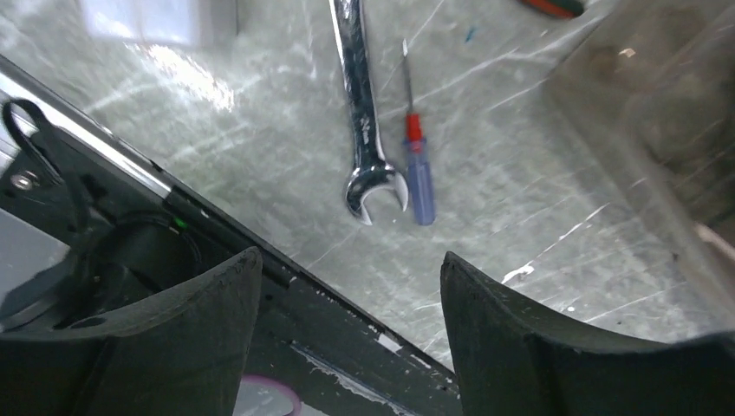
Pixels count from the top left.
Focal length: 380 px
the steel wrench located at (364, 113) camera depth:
0.25 m.
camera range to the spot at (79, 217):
0.26 m.
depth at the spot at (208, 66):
0.23 m.
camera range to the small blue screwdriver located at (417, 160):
0.26 m.
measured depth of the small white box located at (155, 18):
0.14 m.
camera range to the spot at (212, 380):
0.10 m.
